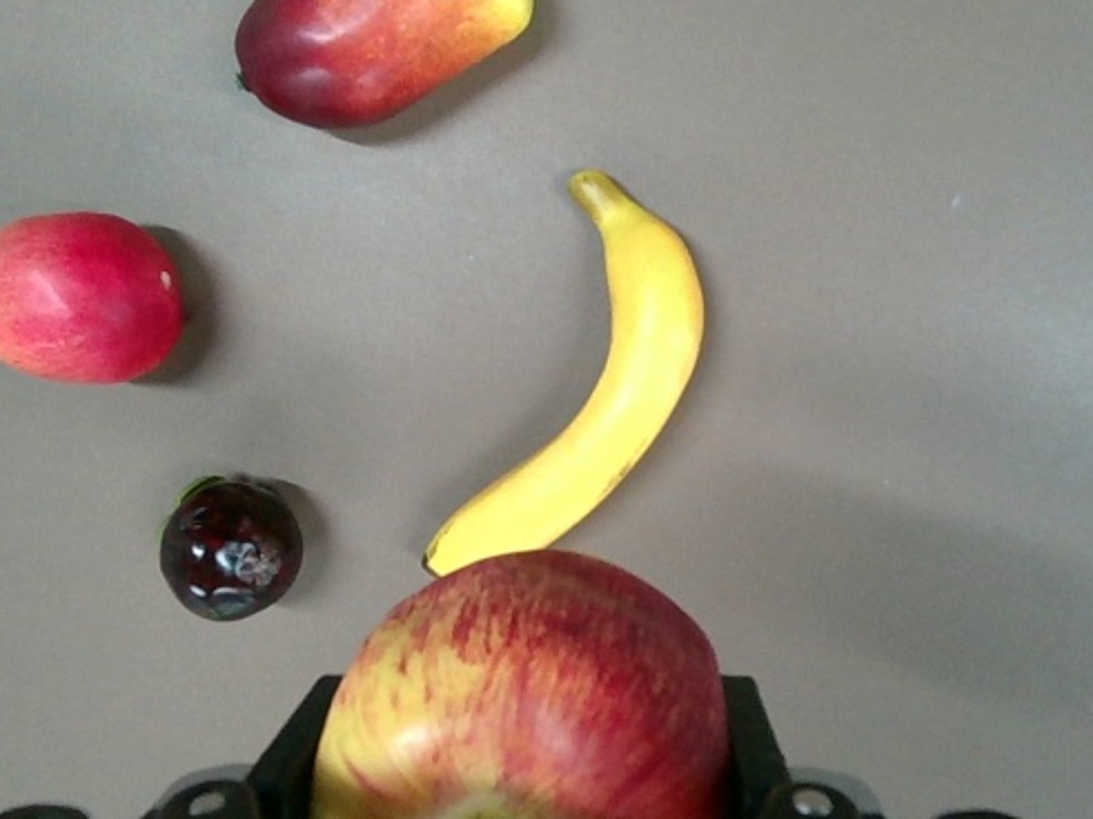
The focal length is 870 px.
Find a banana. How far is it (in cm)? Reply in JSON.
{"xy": [611, 377], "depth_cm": 35.7}
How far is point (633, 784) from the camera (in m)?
0.121
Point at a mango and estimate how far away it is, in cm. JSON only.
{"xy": [383, 18], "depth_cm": 32.3}
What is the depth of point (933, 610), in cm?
39.2
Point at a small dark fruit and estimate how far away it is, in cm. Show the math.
Pixel: (230, 548)
Endpoints: (179, 599), (281, 497)
Size in pixels = √((281 − 179)² + (599 − 497)²) = 144 px
Physical size ≈ 6.1 cm
Distance from the camera = focal length × physical size / size in pixels = 870 × 6.1 / 144 = 36.9 cm
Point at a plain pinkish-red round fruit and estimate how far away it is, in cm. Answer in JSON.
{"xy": [76, 299], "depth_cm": 34.3}
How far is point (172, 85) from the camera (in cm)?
38.9
